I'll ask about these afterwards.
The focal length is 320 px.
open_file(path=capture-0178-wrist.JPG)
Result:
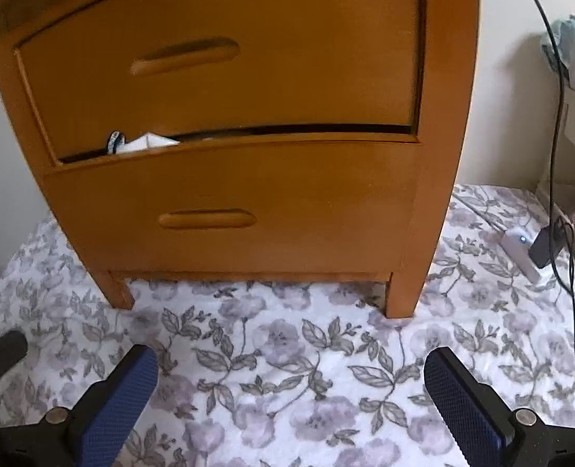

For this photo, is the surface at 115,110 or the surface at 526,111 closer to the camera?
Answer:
the surface at 115,110
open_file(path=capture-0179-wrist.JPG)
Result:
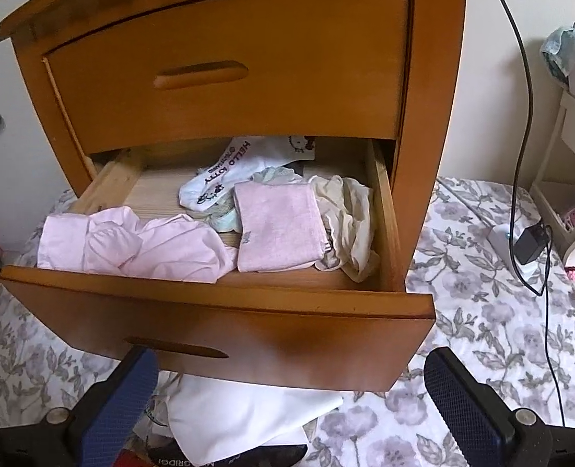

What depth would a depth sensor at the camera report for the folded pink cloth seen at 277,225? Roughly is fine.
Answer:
approx. 304 mm
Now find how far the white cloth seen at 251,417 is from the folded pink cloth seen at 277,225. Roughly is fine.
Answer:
approx. 202 mm
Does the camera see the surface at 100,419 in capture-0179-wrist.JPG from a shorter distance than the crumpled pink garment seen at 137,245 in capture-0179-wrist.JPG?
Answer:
yep
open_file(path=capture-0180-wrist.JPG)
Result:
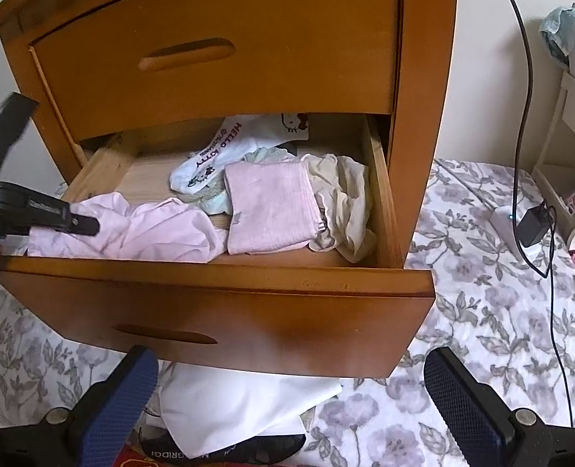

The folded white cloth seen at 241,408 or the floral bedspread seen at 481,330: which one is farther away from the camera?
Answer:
the floral bedspread
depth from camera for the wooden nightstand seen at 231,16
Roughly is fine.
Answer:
approx. 225 mm
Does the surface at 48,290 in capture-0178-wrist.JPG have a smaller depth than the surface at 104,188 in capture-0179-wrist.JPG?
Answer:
nope
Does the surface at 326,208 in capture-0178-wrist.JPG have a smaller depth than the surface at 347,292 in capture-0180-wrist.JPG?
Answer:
nope
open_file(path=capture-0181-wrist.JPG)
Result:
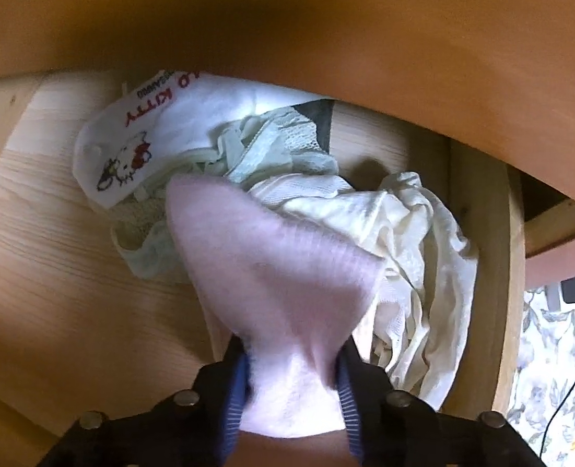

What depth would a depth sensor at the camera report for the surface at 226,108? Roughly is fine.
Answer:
approx. 142 mm
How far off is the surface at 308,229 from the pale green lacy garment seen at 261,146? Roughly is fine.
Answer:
approx. 57 mm
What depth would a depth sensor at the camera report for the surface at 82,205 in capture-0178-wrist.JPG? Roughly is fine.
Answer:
approx. 306 mm
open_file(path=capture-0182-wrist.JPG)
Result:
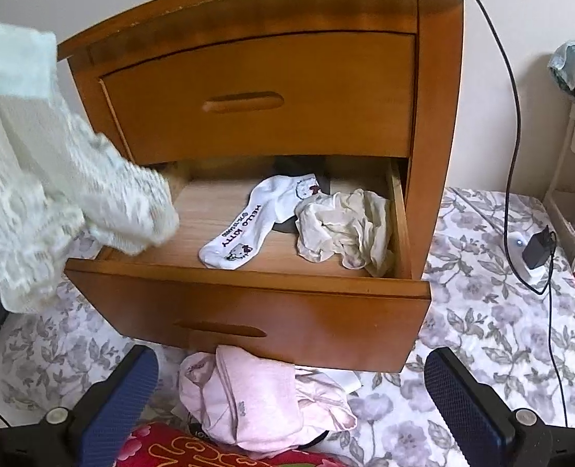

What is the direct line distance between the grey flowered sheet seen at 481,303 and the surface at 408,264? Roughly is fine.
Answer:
approx. 319 mm
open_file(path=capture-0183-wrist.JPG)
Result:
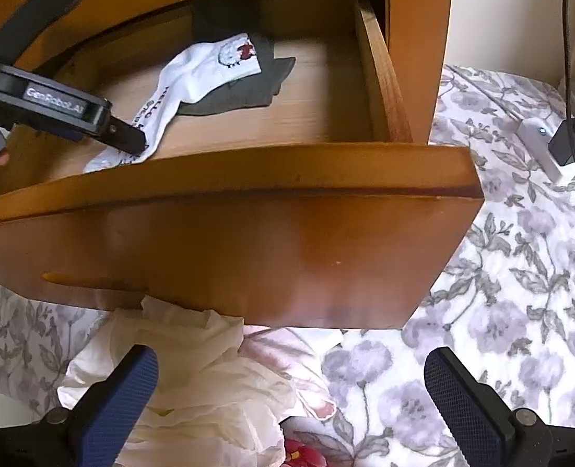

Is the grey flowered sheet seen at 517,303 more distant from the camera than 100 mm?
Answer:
yep
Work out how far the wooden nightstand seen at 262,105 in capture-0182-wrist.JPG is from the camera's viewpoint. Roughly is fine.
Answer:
approx. 347 mm
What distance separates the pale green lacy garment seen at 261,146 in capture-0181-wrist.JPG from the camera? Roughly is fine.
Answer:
approx. 138 mm
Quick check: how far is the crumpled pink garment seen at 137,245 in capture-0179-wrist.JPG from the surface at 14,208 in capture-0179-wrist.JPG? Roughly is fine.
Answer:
approx. 1249 mm
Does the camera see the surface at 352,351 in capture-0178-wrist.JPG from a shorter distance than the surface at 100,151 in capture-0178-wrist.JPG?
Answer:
nope
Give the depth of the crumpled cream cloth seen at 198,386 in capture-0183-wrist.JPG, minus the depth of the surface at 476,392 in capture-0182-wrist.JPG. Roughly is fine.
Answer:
82 mm
